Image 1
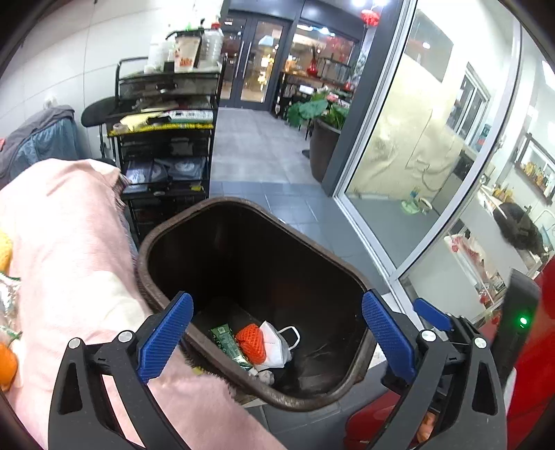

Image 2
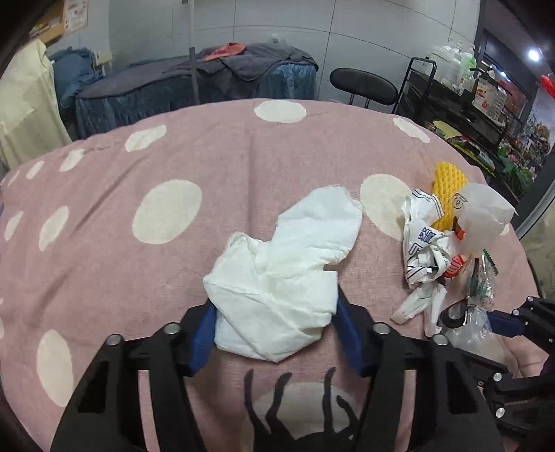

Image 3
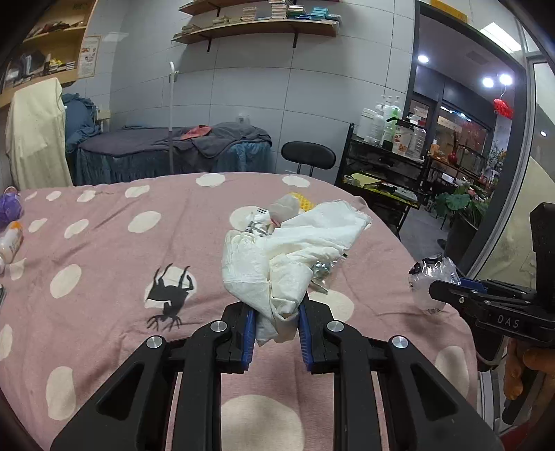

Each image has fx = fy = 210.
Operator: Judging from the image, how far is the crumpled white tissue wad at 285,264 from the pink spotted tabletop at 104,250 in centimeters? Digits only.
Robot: 32.5
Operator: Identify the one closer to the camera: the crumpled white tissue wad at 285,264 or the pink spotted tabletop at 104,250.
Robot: crumpled white tissue wad
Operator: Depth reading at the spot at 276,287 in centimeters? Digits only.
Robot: 9.8
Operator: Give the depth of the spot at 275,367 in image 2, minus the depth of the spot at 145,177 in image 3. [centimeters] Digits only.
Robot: -81.5
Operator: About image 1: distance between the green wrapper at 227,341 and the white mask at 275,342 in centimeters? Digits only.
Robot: 10.4
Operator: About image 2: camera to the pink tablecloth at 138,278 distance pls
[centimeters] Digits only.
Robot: 12.5
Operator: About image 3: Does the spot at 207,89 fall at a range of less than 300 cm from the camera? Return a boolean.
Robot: true
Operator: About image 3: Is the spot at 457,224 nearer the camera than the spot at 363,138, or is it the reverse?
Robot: spot at 363,138
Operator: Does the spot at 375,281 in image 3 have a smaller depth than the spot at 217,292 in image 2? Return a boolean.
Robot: false
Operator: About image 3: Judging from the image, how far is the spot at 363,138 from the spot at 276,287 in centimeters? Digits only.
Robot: 97.3
